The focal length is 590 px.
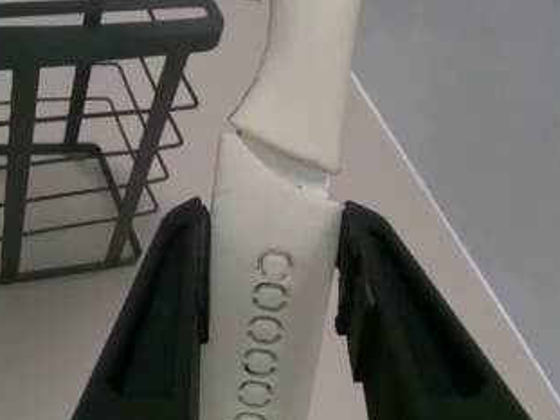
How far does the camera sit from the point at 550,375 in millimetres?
551

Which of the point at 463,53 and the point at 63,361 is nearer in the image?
the point at 63,361

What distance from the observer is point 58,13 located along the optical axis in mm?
248

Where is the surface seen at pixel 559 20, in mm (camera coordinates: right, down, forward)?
(236, -161, 527)

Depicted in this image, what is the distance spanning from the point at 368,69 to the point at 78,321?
473 millimetres

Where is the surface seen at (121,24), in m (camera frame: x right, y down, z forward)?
(-0.070, -0.081, 0.257)

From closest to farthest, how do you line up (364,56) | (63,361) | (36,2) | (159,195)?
(36,2) → (63,361) → (159,195) → (364,56)

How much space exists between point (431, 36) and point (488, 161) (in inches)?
5.84

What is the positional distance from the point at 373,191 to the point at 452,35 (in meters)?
0.178

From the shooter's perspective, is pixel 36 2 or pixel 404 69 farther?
pixel 404 69

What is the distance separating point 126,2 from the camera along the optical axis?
263 millimetres

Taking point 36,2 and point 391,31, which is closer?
point 36,2

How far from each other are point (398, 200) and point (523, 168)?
0.117m

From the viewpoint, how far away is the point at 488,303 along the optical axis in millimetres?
575

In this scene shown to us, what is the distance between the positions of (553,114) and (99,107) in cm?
39.4

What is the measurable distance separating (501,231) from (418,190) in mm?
93

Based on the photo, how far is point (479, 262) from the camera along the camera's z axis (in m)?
0.605

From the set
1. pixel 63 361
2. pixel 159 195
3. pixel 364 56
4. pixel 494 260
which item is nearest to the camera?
pixel 63 361

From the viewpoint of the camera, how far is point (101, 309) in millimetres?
393

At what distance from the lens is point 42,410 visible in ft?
1.110

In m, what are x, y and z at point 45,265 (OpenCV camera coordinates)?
(-0.162, 0.039, 0.391)

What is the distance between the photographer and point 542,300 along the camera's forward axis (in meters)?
0.559

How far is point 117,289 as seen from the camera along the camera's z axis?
16.05 inches
